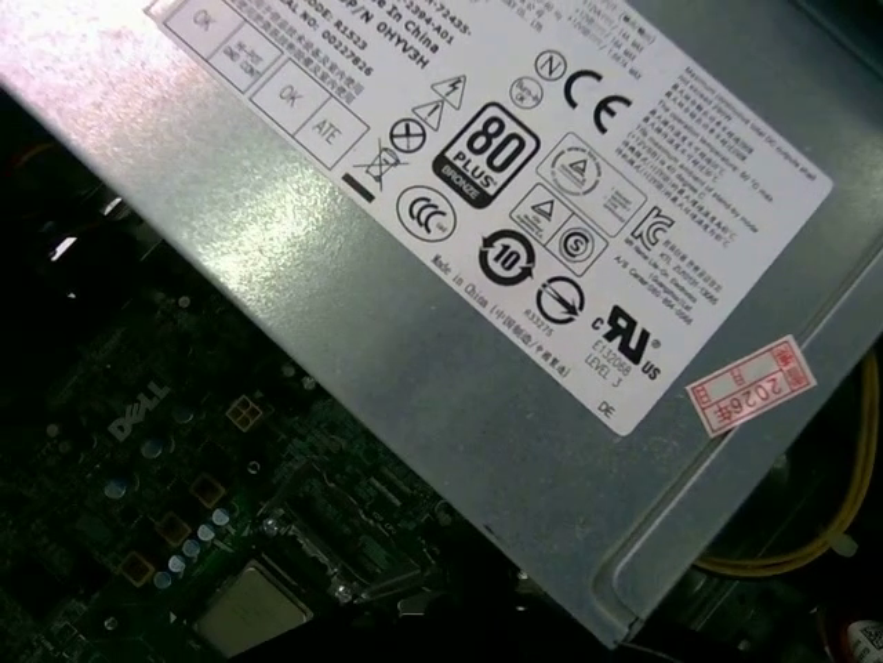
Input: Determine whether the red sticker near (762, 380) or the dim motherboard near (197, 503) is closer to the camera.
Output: The red sticker
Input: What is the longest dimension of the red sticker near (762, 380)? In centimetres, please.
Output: About 1.5 cm
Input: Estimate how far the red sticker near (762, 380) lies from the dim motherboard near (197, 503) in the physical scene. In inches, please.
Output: About 7.6 in
